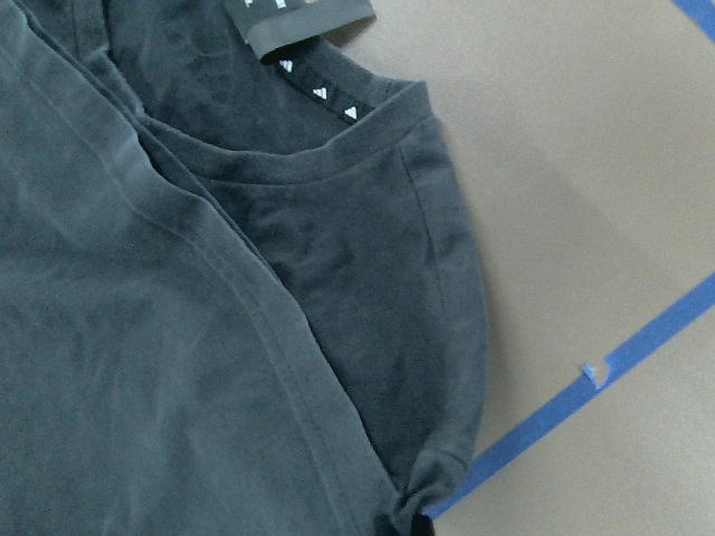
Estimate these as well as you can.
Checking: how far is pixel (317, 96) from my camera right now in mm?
I'd say 233 millimetres.

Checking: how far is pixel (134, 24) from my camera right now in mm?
I'd say 251 millimetres.

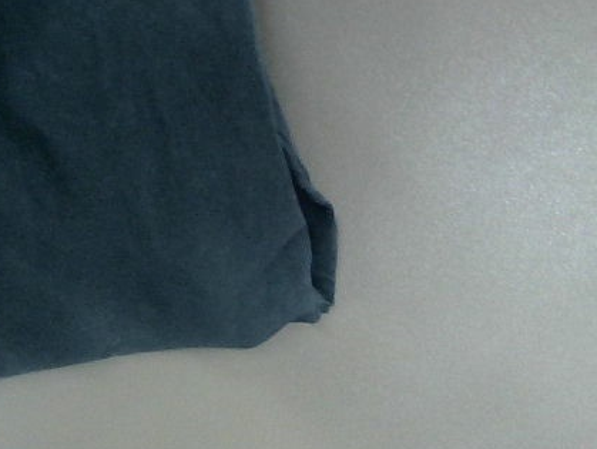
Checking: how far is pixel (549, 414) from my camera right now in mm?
I'd say 256 millimetres.

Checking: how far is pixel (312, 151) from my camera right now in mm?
I'd say 208 millimetres.

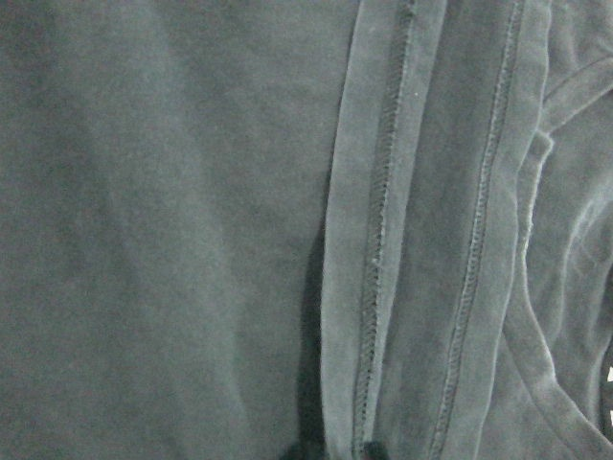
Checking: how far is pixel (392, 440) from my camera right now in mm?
I'd say 168 millimetres.

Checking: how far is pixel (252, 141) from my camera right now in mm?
I'd say 163 millimetres.

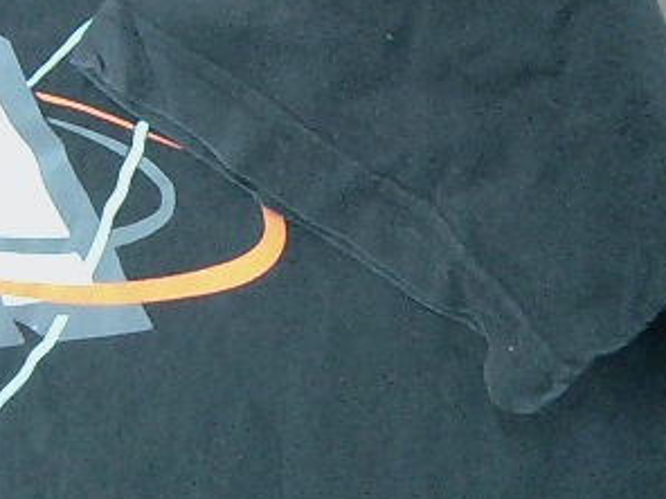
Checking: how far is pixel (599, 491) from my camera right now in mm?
I'd say 272 millimetres.

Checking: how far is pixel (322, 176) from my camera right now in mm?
I'd say 297 millimetres.

